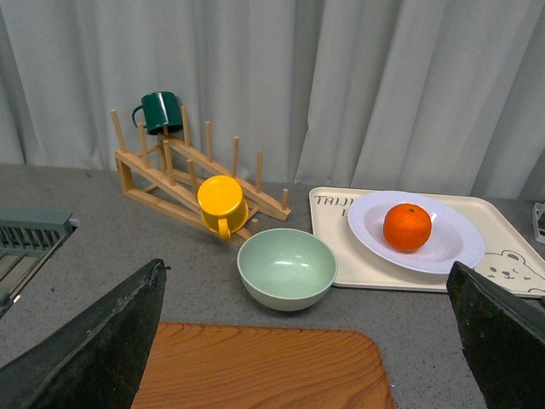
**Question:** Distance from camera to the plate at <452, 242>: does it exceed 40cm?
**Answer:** yep

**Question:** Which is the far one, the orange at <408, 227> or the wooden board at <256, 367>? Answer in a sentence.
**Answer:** The orange is the more distant one.

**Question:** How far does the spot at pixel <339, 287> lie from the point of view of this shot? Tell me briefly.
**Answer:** About 50.3cm.

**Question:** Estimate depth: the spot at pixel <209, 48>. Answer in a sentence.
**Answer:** Its depth is about 62.9cm.

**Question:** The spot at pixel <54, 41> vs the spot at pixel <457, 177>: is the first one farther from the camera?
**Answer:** nope

